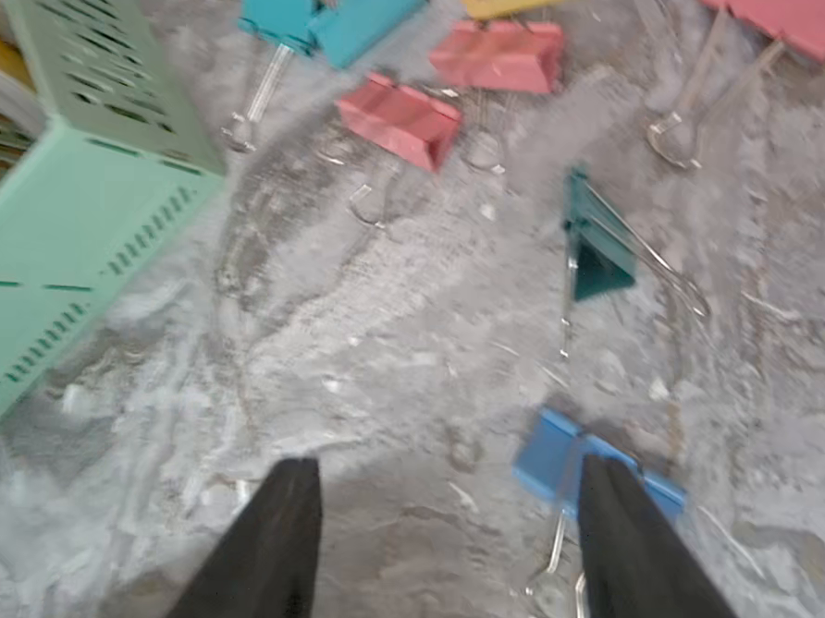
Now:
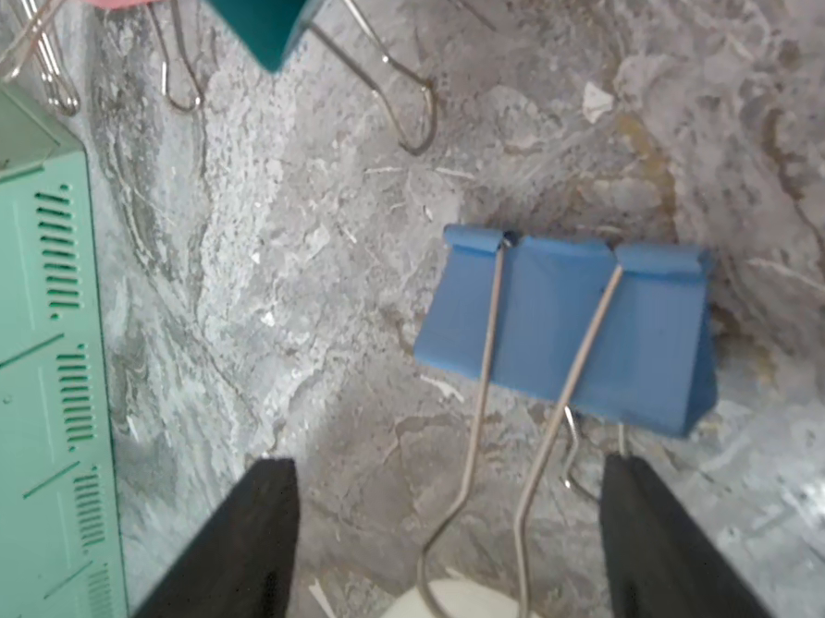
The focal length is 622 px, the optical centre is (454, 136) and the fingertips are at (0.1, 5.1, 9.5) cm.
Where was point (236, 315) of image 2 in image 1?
[299, 367]
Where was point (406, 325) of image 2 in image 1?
[461, 445]
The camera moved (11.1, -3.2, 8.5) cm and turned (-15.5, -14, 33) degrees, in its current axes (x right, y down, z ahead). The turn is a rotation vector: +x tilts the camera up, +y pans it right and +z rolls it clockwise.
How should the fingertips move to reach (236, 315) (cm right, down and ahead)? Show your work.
Match in image 1: (299, 367)
Lens distortion: small
Without the rotation = (299, 367) rotated by (15.5, 14, -33) degrees = (545, 197)
Disparity in x = 545 - 236 = 309 px
Pixels from centre = 545 - 454 = 91 px
Depth = (focal length * move right - pixels from centre * move ahead) / disparity = (622 * 11.1 - 91 * 8.5) / 309 = (6904.2 - 773.5) / 309 = 6130.7 / 309 = 19.8 cm
Right of the camera: about -6.9 cm
Down from the camera: about 5.3 cm
Offset = (right, down, depth) - fingertips = (-6.9, 5.3, 19.8) - (0.1, 5.1, 9.5) = (-7.0, 0.2, 10.3) cm
Between the fingers? no
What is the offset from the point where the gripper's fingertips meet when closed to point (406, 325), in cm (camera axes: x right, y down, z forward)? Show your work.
Match in image 1: (461, 445)
Lens distortion: small
Without the rotation = (461, 445) rotated by (15.5, 14, -33) degrees = (722, 183)
Disparity in x = 722 - 406 = 316 px
Pixels from centre = 722 - 454 = 268 px
Depth = (focal length * move right - pixels from centre * move ahead) / disparity = (622 * 11.1 - 268 * 8.5) / 316 = (6904.2 - 2278) / 316 = 4626.2 / 316 = 14.6 cm
Right of the camera: about -1.1 cm
Down from the camera: about 4.1 cm
Offset = (right, down, depth) - fingertips = (-1.1, 4.1, 14.6) - (0.1, 5.1, 9.5) = (-1.2, -1.0, 5.1) cm
Between the fingers? no
